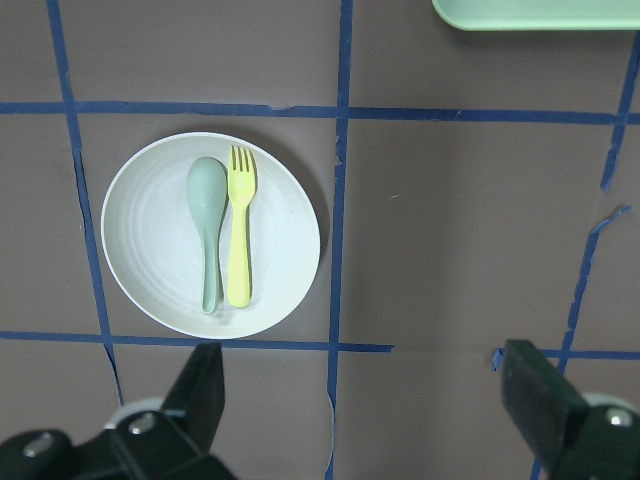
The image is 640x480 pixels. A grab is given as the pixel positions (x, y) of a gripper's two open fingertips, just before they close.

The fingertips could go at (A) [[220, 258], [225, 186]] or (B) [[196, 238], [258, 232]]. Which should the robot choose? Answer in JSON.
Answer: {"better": "B", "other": "too_narrow"}

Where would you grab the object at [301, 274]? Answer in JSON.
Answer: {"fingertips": [[181, 230], [269, 240]]}

